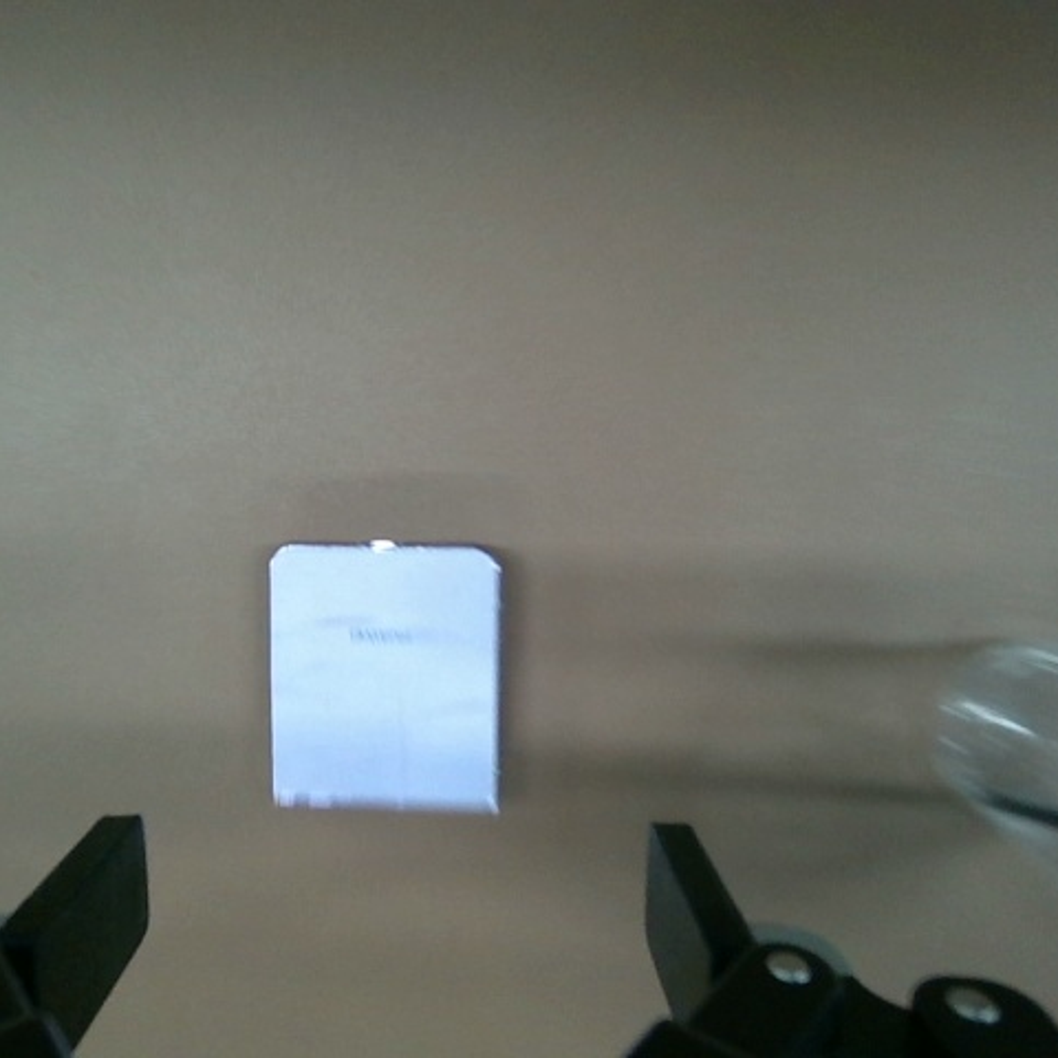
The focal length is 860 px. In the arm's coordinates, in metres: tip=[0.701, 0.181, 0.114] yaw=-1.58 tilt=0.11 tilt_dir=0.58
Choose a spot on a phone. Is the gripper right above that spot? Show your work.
Phone: pixel (386, 679)
Where the gripper would land: (446, 712)
Gap right in the image ≈ -0.019 m
Gap up in the image ≈ 0.011 m
Image right, in the arm's axes = (cos(yaw), sin(yaw)) = (cos(-1.58), sin(-1.58)) = (-0.009, -1.000)
Image up, in the arm's axes = (-sin(yaw), cos(yaw)) = (1.000, -0.009)
Move = gap right * image right + gap up * image up = -0.019 * (-0.009, -1.000) + 0.011 * (1.000, -0.009) = (0.011, 0.019) m
New position = tip + move = (0.701, 0.181) + (0.011, 0.019) = (0.712, 0.200) m
Length of the move = sqrt(0.011^2 + 0.019^2) = 0.022 m
Lined up (within 0.02 m)? 0.022 >= 0.02, so no
